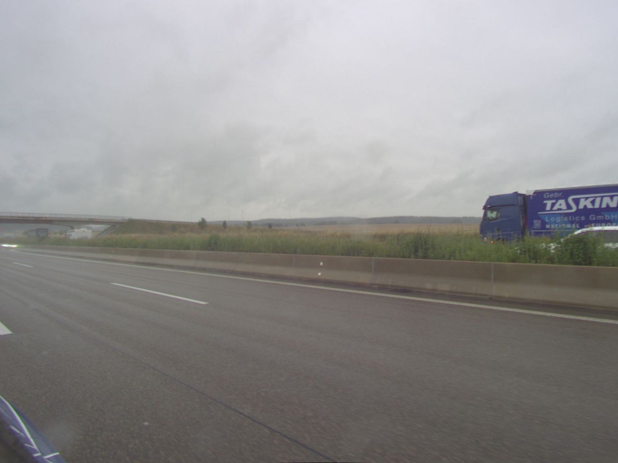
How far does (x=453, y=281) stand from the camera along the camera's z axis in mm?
9701

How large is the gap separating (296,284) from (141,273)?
7909mm

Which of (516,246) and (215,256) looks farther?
(215,256)

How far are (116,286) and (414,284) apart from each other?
9.01 metres

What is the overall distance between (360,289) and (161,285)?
21.0 feet

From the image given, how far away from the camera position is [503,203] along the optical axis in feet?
76.3

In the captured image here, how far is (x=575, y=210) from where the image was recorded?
805 inches

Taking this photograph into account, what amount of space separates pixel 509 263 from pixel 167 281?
36.3ft

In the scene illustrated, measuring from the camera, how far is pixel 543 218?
2155 centimetres

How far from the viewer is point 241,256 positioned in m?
16.3

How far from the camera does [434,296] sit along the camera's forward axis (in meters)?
9.79

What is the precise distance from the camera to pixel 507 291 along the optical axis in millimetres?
8705

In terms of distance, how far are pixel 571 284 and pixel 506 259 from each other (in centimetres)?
162

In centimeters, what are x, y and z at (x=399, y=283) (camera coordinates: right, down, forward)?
(253, 143, 1067)

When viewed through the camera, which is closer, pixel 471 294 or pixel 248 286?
pixel 471 294

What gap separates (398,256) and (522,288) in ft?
11.9

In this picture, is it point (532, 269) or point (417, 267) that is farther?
point (417, 267)

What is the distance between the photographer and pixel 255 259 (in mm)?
15610

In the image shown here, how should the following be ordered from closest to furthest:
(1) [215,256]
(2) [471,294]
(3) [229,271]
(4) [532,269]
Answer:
(4) [532,269]
(2) [471,294]
(3) [229,271]
(1) [215,256]

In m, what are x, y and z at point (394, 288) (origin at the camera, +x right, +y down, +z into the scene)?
(2.40, 1.54, 10.70)

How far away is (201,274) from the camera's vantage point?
1611 centimetres

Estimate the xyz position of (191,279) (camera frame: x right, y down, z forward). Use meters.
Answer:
(-4.31, 1.73, 14.38)

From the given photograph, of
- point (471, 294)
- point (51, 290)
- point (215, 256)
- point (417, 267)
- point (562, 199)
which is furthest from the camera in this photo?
point (562, 199)
